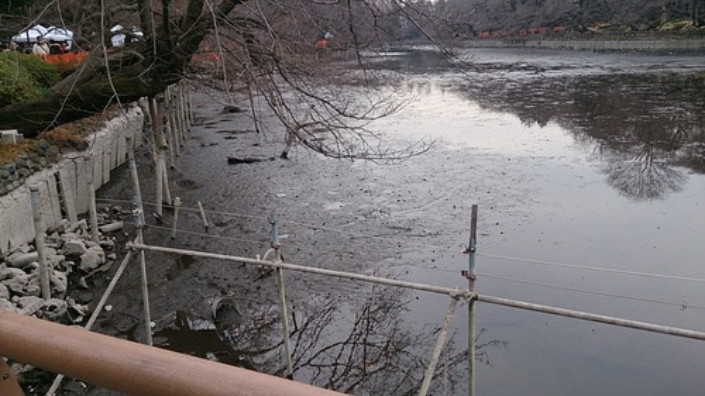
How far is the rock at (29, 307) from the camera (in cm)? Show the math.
Opposite edges: (18, 302), (43, 302)
Physical size ≈ 30.9 cm
Size in pixels = 43 - 18 = 25 px
Focal length ≈ 600 px
Depth = focal length * physical size / size in pixels = 600 * 30.9 / 25 = 741.6 cm
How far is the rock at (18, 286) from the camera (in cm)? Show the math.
Opposite edges: (3, 282), (29, 282)
Physical size ≈ 33.2 cm
Size in pixels = 29 - 3 = 26 px
Depth = focal length * physical size / size in pixels = 600 * 33.2 / 26 = 766.2 cm
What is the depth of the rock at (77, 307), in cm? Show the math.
Opposite edges: (66, 300), (89, 309)
Physical size ≈ 31.6 cm
Size in pixels = sqrt((89 - 66)^2 + (309 - 300)^2) = 25 px
Depth = focal length * physical size / size in pixels = 600 * 31.6 / 25 = 758.4 cm
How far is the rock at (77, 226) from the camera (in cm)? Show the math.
Opposite edges: (64, 229), (88, 227)
Physical size ≈ 39.9 cm
Size in pixels = sqrt((88 - 64)^2 + (229 - 227)^2) = 24 px
Depth = focal length * physical size / size in pixels = 600 * 39.9 / 24 = 997.5 cm
